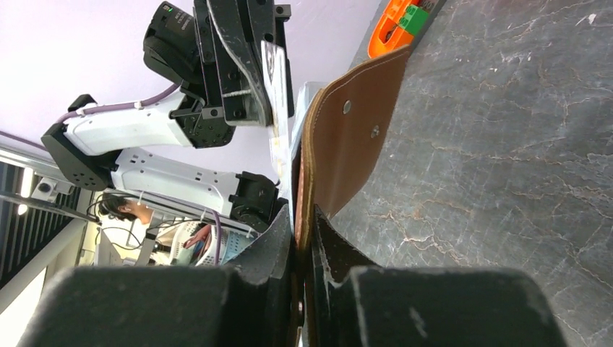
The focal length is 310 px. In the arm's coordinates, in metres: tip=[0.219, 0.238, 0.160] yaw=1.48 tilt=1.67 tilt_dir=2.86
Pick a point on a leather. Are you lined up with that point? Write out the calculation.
Leather: pixel (343, 137)
Going straight down, the gripper lands at: (523, 290)
Gap right in the picture ≈ 0.030 m (as if seen from straight overhead; perspective puts the point's pixel left of the landing spot)
Gap up in the picture ≈ 0.027 m
Picture right, in the arm's axes = (cos(yaw), sin(yaw)) = (cos(1.48), sin(1.48)) = (0.091, 0.996)
Picture up, in the arm's axes = (-sin(yaw), cos(yaw)) = (-0.996, 0.091)
Move = gap right × picture right + gap up × picture up = 0.030 × (0.091, 0.996) + 0.027 × (-0.996, 0.091) = (-0.024, 0.032) m
New position = tip + move = (0.219, 0.238) + (-0.024, 0.032) = (0.195, 0.270) m
Distance to move = √((-0.024)² + 0.032²) = 0.040 m
Lined up (within 0.02 m)? 0.040 ≥ 0.02, so no
